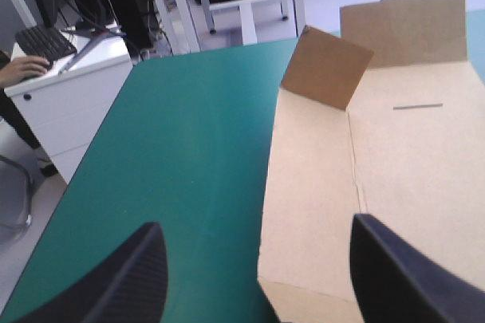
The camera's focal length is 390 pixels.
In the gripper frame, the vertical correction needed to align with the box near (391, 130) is 3.3 inches down.
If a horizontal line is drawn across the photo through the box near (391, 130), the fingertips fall below it.
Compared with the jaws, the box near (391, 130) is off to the right.
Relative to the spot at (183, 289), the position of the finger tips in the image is higher.
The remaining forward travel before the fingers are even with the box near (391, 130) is 13.8 inches.
